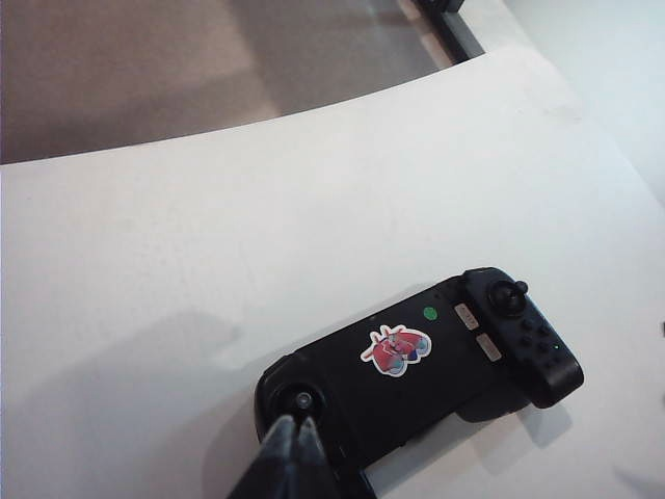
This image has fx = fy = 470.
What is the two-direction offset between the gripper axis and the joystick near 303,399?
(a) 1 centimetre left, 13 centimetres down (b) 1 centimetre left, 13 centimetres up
(a)
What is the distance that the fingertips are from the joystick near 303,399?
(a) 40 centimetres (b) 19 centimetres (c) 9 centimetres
(b)
